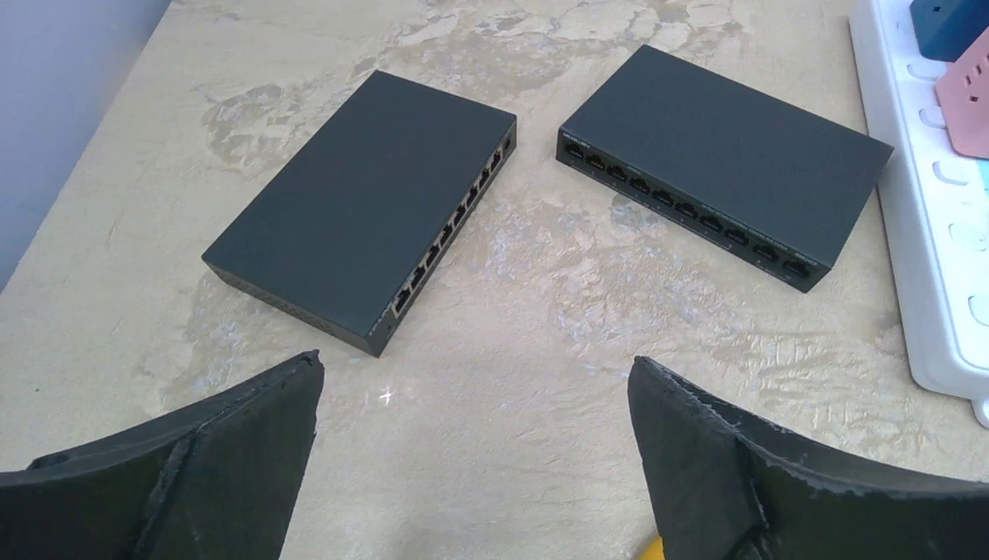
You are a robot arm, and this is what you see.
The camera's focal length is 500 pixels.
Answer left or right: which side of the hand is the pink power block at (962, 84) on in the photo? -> right
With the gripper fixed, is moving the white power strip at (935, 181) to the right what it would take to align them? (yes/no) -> no
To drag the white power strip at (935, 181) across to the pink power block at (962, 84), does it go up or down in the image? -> up
